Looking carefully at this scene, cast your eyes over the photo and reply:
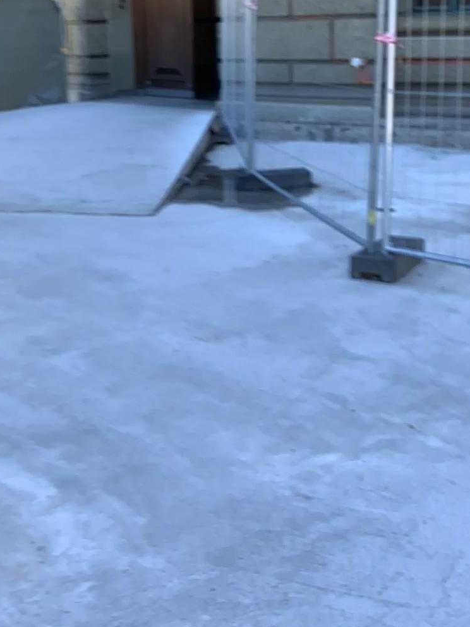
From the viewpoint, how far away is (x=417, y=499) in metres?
3.16

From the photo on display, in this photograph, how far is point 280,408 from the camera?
3.87 meters

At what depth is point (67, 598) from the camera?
2.60m

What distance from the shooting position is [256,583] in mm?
2680

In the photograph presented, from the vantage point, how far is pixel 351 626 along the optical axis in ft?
8.23

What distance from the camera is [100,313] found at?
16.4 ft

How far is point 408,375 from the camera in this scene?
4.24 metres

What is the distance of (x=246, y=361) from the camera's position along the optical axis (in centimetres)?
438

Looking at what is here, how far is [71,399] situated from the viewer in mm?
3922
